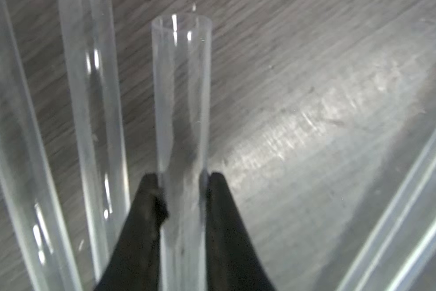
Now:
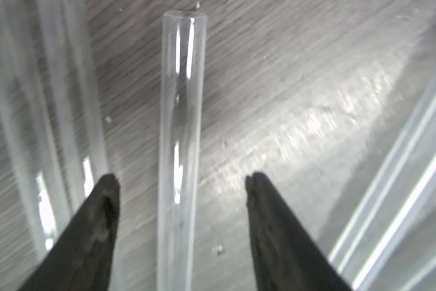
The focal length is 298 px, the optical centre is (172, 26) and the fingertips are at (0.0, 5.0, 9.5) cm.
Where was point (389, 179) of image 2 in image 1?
[409, 199]
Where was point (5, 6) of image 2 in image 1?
out of view
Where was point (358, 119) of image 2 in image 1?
[375, 134]
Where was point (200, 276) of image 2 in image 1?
out of view
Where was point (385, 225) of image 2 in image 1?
[404, 250]
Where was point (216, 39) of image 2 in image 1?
[216, 46]
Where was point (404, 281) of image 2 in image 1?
out of view
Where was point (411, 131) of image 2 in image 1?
[435, 148]
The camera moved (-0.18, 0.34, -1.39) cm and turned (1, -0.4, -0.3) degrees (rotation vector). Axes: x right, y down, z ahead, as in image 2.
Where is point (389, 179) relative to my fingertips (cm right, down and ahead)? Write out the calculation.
Match in image 1: (409, 199)
Lens distortion: small
Corrected for the turn = (409, 199) rotated by (-1, 0.4, 0.3) degrees = (414, 208)
Disparity in y = 208 - 179 = 29 px
Pixels from centre = 208 - 26 = 182 px
Depth = (focal length * move down - pixels from centre * move ahead) / disparity = (298 * 0.34 - 182 * (-1.39)) / 29 = (101.32 - (-252.98)) / 29 = 354.3 / 29 = 12.2 cm
Right of the camera ~ 8.9 cm
Down from the camera ~ 5.8 cm
From the fingertips = (right, down, depth) - fingertips = (8.9, 5.8, 12.2) - (0.0, 5.0, 9.5) = (8.9, 0.8, 2.7) cm
Between the fingers? no
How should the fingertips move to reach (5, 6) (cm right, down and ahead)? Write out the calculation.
Match in image 1: out of view, so can't triangulate
Depth by eye ~ 11.4 cm
Right of the camera = (x - centre x) * depth / focal length = (5 - 172) * 11.4 / 298 = -6.4 cm
Down from the camera = (y - centre y) * depth / focal length = (6 - 26) * 11.4 / 298 = -0.8 cm
From the fingertips = (right, down, depth) - fingertips = (-6.4, -0.8, 11.4) - (0.0, 5.0, 9.5) = (-6.4, -5.8, 1.9) cm
Between the fingers? no
